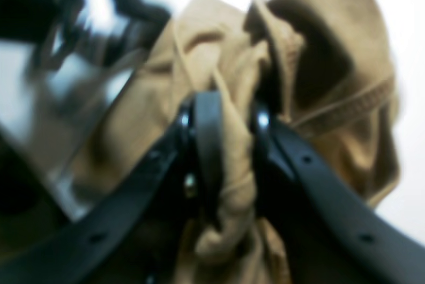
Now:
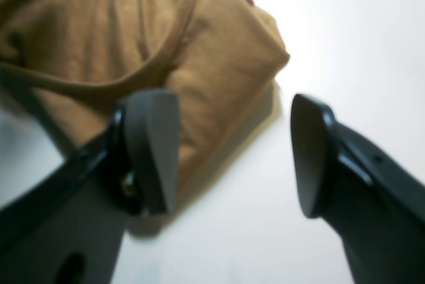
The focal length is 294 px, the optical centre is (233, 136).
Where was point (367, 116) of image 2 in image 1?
out of view
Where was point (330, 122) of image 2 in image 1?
moved
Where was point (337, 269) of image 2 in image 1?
out of view
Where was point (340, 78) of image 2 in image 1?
out of view
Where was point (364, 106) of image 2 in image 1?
out of view
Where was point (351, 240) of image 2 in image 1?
on the gripper
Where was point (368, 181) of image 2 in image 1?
on the gripper
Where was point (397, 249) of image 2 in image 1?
on the gripper
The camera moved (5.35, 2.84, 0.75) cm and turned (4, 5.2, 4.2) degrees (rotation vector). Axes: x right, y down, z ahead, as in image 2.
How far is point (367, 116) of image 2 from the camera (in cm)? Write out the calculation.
Same point in image 1: out of view, so can't triangulate
Depth ≈ 22.1 cm
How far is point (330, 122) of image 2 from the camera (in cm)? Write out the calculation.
Same point in image 1: it moved, so can't triangulate
Depth ≈ 8.3 cm
